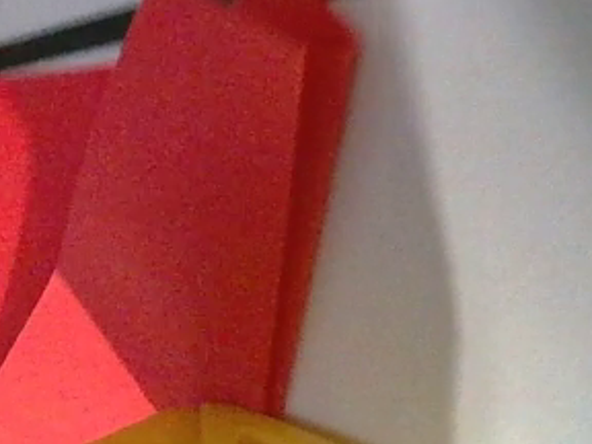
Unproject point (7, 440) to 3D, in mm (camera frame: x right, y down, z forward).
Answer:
(-47, 36, 130)

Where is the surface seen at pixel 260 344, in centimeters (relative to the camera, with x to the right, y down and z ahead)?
(-0.4, 1.2, 8.4)

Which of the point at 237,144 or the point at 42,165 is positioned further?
the point at 42,165

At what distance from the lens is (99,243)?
9.7 centimetres

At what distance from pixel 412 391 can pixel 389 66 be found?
30mm

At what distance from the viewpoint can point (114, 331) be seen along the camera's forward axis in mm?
100

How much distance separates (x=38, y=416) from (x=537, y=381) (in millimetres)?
80

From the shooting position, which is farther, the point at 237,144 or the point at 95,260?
the point at 95,260

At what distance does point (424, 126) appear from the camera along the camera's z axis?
6.8 centimetres

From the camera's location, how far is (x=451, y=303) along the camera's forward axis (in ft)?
0.234

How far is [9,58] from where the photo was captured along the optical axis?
0.105 meters

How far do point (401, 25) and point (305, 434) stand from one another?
4.2 cm

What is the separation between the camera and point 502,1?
0.198 feet

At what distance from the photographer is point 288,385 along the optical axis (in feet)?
0.287

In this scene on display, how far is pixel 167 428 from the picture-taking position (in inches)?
3.32

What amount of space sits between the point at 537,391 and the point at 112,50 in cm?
5.6

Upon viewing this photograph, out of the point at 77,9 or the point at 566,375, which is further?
the point at 77,9

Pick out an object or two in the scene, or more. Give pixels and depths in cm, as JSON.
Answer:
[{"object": "layered paper", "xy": [181, 206], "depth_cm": 8.5}]
